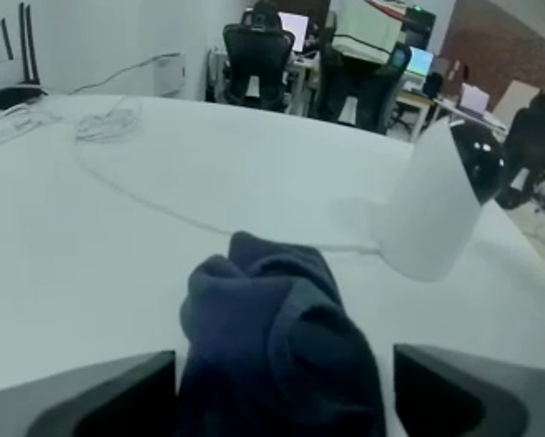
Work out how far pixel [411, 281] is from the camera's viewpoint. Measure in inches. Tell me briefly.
Close to 6.5 inches.
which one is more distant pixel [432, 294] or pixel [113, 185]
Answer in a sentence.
I think pixel [113, 185].
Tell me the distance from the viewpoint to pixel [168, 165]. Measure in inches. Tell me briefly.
Looks like 9.9 inches.
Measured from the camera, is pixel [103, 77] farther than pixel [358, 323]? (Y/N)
Y
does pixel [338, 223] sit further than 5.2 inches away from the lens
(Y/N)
Y
